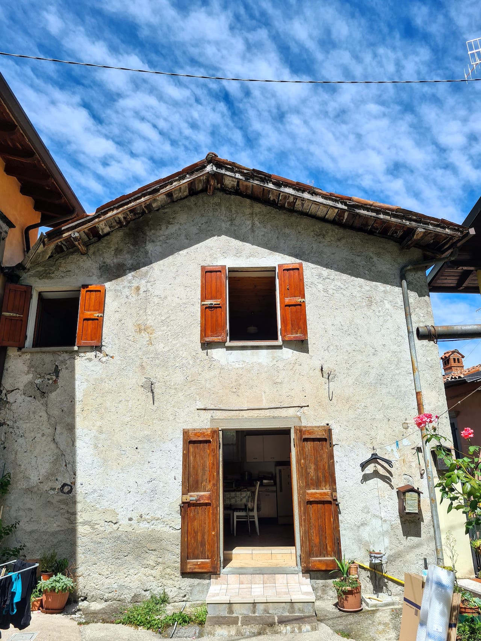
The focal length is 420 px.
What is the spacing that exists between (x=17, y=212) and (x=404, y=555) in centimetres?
877

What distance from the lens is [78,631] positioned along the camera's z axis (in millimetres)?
5324

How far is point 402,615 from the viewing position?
488 centimetres

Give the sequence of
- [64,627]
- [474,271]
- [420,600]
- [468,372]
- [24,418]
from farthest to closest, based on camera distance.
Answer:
1. [468,372]
2. [474,271]
3. [24,418]
4. [64,627]
5. [420,600]

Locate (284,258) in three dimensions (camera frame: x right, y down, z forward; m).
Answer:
(0.78, -1.10, 7.41)

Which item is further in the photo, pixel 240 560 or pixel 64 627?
pixel 240 560

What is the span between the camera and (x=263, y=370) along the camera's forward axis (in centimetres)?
677

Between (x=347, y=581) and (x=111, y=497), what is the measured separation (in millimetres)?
3573

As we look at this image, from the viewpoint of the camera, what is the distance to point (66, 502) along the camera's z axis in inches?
248

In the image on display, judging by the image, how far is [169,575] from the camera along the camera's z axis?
6062 mm

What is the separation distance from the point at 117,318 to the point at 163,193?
7.52 ft

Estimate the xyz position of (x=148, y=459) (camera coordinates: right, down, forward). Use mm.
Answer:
(-1411, 2121, 6418)

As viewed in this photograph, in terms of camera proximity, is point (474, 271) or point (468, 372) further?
point (468, 372)

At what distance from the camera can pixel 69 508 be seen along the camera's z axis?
6.27m

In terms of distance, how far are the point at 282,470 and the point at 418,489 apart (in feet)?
15.5

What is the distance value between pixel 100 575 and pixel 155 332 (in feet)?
12.0

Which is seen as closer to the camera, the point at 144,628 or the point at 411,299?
the point at 144,628

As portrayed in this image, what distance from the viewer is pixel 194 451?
6387mm

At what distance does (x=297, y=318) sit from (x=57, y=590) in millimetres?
5197

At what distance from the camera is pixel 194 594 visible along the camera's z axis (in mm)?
5984

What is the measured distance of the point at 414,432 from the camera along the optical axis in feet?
21.4

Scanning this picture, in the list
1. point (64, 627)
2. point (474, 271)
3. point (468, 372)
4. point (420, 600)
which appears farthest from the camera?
point (468, 372)

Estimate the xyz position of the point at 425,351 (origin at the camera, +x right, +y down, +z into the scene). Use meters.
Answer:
(3.02, 0.51, 6.87)
